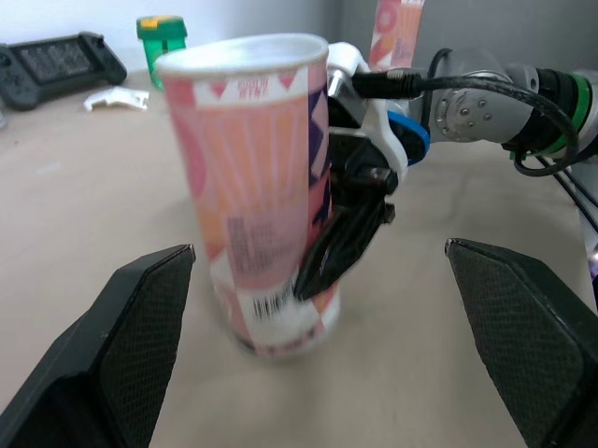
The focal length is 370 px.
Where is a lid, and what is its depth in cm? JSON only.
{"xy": [156, 27], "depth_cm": 57.5}
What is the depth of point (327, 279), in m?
0.17
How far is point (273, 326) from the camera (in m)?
0.18
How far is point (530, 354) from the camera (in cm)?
6.8
